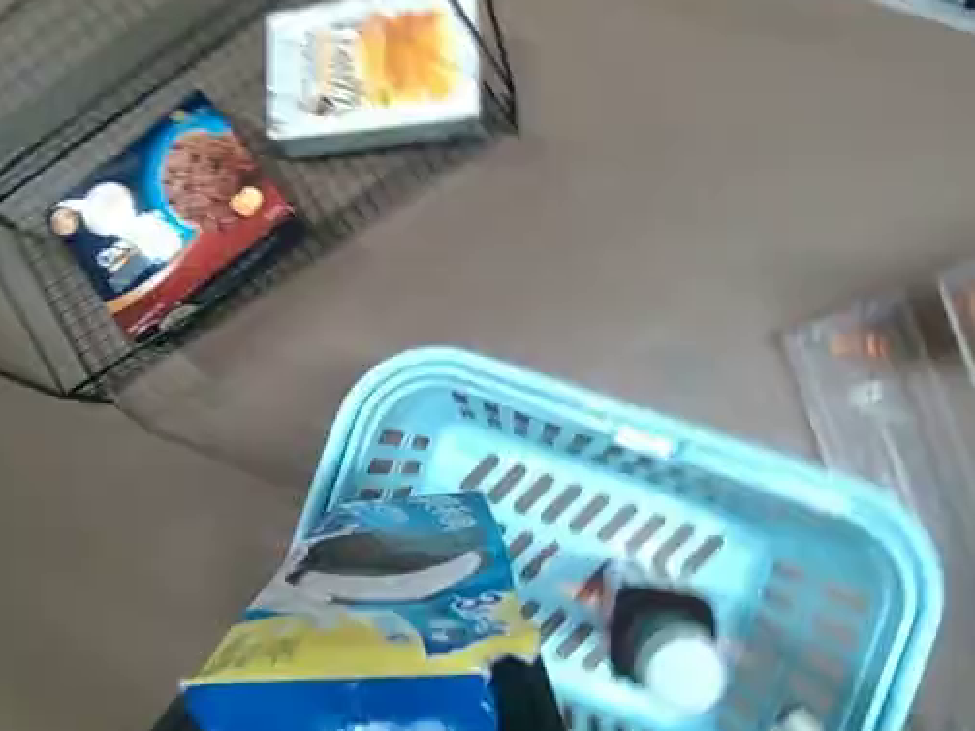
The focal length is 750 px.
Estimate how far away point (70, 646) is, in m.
0.627
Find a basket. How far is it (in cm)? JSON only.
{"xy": [818, 578], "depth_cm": 45.5}
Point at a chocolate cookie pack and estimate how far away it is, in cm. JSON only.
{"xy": [173, 220], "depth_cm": 55.2}
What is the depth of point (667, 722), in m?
0.544
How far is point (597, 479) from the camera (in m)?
0.561
